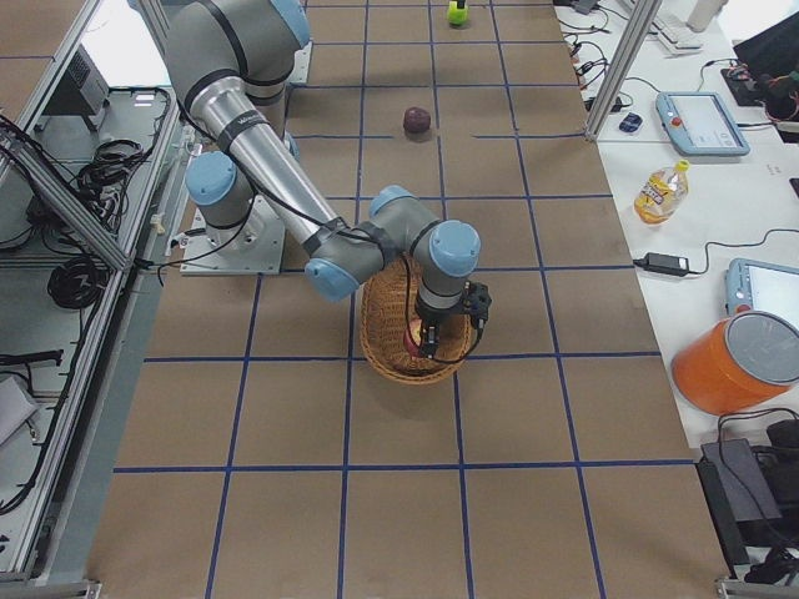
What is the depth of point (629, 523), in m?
0.888
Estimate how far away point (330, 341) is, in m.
1.083
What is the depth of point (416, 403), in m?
1.008
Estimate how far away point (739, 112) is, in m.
1.562
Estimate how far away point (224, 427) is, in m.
0.983
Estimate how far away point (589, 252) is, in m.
1.196
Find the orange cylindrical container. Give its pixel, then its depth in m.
(750, 357), 0.916 m
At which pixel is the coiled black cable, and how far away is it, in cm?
(76, 282), 200.7 cm
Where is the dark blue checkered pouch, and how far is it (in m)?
(629, 124), 1.522 m
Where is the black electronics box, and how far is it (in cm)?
(752, 491), 90.2 cm
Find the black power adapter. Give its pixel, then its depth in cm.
(657, 262), 125.8 cm
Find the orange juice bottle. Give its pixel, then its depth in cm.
(664, 190), 125.2 cm
